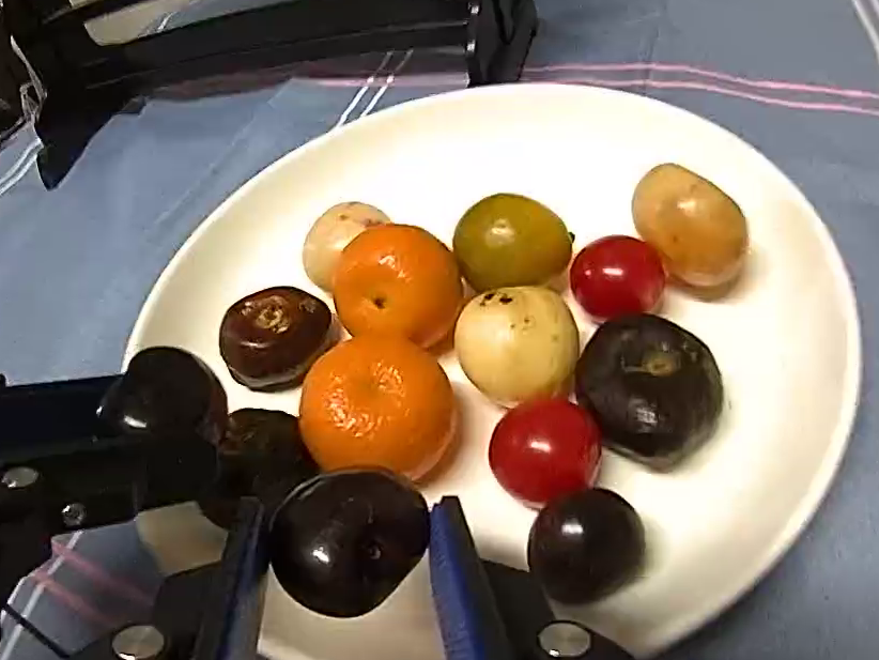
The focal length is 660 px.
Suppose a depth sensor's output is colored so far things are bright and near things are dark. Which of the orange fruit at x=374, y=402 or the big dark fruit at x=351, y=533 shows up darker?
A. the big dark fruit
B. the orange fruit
A
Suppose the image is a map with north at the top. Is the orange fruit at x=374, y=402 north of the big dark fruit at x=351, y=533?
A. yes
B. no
A
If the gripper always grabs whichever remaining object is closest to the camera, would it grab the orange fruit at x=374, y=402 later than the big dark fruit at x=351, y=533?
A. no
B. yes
B
